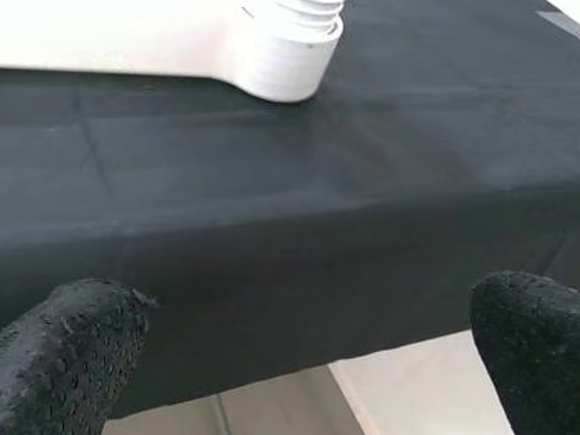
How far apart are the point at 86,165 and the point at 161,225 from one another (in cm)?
4.0

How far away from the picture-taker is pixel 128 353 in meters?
0.092

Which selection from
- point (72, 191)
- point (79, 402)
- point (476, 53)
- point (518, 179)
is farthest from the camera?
point (476, 53)

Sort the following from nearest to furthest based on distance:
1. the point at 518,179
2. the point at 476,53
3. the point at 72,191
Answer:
1. the point at 72,191
2. the point at 518,179
3. the point at 476,53

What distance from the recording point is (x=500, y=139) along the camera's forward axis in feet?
1.029

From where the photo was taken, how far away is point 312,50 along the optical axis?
0.263 meters

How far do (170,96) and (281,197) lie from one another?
0.077 meters

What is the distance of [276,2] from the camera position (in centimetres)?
25.1

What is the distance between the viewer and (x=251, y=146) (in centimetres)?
25.1

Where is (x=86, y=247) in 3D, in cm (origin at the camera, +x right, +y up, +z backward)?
(-7.1, -1.1, -19.3)

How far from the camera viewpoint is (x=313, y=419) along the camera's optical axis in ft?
2.959

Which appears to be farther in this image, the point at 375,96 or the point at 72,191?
the point at 375,96

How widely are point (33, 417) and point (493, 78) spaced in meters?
0.368

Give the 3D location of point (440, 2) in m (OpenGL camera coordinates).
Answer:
(0.118, 0.168, -0.460)

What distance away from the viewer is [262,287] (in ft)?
0.773

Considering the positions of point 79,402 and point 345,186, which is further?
point 345,186

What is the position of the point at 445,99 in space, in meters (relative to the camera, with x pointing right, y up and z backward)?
(0.089, 0.067, -0.334)

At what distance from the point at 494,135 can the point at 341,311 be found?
0.134m

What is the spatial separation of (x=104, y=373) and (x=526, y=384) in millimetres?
63

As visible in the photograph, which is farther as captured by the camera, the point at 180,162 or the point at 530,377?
the point at 180,162

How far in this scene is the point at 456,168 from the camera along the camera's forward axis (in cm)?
28.1

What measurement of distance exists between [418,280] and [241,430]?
0.669m

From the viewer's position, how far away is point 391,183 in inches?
10.15
